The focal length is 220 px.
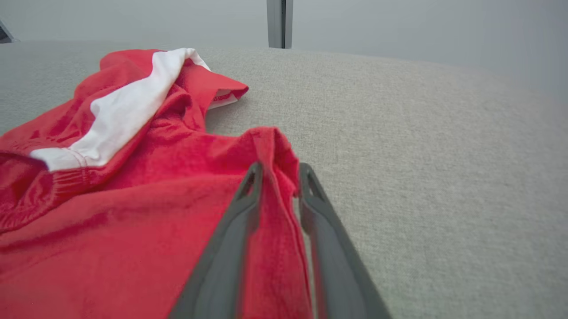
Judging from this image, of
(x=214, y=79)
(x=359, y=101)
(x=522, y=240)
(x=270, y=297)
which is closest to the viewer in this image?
(x=270, y=297)

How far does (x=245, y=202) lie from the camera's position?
0.266 feet

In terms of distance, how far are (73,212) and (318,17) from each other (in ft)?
1.907

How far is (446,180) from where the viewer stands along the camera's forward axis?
152mm

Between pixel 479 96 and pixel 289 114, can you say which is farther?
pixel 479 96

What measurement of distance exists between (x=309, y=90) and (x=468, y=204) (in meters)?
0.162

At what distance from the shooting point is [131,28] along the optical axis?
2.029ft

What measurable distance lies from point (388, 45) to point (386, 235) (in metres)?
0.555

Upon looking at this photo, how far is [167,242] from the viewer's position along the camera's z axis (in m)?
0.115

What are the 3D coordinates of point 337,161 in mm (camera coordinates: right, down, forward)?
(41, 3, 160)

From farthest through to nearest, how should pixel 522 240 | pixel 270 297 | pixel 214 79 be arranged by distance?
pixel 214 79, pixel 522 240, pixel 270 297

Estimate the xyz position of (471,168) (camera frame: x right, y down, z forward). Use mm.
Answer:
(144, 9, 160)

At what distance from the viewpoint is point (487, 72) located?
0.281 m

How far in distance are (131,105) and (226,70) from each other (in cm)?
13.4

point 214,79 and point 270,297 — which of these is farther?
point 214,79

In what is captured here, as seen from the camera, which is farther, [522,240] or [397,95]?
[397,95]

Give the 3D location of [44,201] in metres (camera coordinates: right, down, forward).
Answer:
(-0.129, 0.024, 0.111)

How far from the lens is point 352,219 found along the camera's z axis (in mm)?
131

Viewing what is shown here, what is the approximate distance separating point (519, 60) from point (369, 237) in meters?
0.691

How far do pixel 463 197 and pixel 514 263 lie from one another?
0.045 metres

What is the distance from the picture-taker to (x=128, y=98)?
139 millimetres

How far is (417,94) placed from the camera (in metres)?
0.227

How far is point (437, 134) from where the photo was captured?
0.603 feet
